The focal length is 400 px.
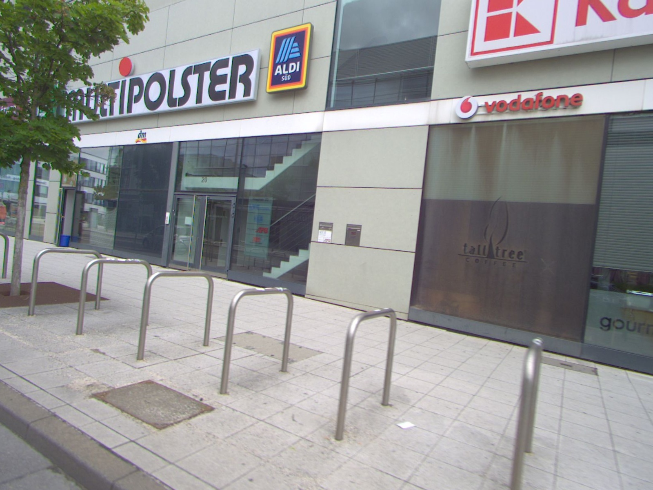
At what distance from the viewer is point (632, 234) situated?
615 centimetres

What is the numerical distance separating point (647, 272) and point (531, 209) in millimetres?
1903

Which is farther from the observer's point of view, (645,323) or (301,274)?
(301,274)

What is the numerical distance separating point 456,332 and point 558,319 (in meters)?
1.74

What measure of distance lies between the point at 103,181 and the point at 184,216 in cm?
972

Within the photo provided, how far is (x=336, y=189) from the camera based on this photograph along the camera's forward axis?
29.8 ft

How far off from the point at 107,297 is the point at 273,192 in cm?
527

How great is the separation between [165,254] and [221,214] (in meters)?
2.52

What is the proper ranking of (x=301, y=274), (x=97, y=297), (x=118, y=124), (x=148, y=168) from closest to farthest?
(x=97, y=297) → (x=301, y=274) → (x=148, y=168) → (x=118, y=124)

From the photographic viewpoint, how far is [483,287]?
729cm

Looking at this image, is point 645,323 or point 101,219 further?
point 101,219

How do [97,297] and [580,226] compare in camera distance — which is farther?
[97,297]

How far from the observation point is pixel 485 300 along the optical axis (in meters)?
7.25

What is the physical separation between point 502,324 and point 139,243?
11.1m

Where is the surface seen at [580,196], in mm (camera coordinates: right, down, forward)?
(4208, -765, 6544)

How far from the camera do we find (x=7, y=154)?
6.21m

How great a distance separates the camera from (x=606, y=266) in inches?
247

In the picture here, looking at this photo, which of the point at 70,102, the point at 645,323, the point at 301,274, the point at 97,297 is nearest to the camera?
the point at 645,323

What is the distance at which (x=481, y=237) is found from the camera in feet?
24.1

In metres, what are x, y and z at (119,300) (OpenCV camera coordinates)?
(-3.58, 0.92, 7.06)

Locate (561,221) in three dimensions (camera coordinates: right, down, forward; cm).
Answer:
(397, -39, 668)

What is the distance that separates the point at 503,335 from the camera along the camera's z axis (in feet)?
22.8

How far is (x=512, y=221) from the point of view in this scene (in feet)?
23.3
